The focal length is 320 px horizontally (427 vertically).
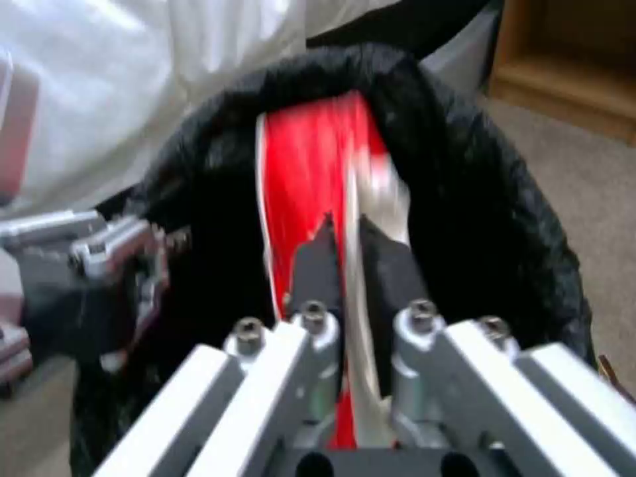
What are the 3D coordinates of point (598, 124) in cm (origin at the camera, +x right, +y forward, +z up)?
(76.8, 87.7, 23.6)

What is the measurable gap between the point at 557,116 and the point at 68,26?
1.151m

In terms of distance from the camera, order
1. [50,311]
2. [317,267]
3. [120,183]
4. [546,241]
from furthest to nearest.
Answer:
[120,183] > [546,241] > [50,311] > [317,267]

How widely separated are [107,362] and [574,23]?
1333 mm

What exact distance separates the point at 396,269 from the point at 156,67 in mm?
427

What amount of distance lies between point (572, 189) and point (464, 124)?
2.562ft

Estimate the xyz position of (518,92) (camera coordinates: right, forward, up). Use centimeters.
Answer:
(62.7, 100.3, 34.7)

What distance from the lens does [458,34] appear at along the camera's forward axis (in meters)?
0.895

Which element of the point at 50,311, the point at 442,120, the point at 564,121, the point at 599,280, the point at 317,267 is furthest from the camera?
the point at 564,121

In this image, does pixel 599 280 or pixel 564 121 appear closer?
pixel 599 280

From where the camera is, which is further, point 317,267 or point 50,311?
point 50,311

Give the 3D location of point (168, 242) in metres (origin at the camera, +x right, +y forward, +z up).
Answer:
(-0.091, 0.196, -0.001)

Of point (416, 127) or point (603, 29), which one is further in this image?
point (603, 29)

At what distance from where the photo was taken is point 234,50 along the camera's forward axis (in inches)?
18.59

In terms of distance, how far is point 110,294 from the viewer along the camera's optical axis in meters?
0.149

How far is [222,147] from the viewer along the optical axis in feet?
0.720

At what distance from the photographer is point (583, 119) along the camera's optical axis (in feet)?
2.949

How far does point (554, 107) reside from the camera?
0.944 m

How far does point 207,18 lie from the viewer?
434mm

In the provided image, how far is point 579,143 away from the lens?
88.0 centimetres

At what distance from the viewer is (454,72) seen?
877 millimetres

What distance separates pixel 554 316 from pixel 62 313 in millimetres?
232

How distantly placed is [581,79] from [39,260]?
4.079 ft
